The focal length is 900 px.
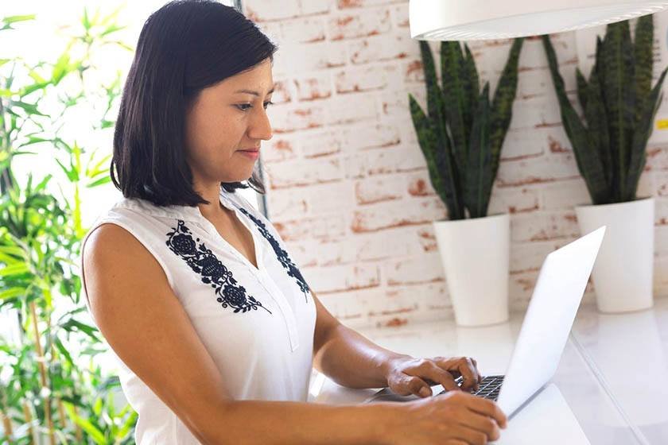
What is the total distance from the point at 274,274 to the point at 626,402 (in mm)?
835

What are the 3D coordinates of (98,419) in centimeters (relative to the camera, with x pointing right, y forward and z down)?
(-83, 316, 70)

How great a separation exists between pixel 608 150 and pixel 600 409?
1.38 meters

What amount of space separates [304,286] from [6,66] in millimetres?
2114

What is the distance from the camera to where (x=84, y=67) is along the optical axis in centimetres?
322

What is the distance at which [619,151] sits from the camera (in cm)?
302

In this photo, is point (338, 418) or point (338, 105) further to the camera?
point (338, 105)

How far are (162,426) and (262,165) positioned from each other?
190 cm

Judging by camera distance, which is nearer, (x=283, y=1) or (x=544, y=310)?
(x=544, y=310)

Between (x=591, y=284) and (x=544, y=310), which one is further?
(x=591, y=284)

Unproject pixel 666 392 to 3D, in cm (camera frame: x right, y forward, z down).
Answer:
(74, 200, 38)

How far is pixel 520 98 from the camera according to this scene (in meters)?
3.21

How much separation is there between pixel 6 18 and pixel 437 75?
4.97 ft

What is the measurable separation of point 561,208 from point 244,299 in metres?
1.98

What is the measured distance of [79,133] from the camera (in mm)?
3490

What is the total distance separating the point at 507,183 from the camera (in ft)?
10.6

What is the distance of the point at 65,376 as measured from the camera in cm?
322

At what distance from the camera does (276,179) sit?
3.24 m

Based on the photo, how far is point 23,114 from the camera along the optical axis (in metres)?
3.26

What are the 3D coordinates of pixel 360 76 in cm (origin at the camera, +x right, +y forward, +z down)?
(10, 321, -52)

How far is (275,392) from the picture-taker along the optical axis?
5.07ft
